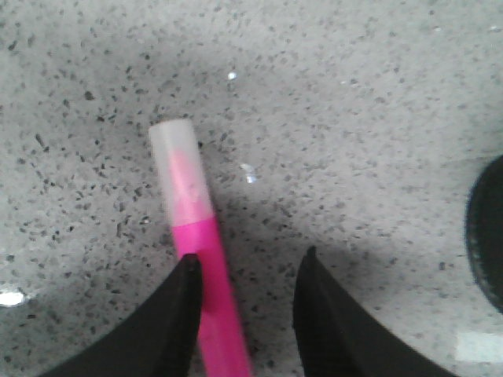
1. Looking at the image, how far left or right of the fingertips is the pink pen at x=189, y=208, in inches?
left: 0.8
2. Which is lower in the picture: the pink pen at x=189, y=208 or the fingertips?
the fingertips
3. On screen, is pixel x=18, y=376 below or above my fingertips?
below
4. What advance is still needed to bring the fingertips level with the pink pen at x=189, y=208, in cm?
2.0
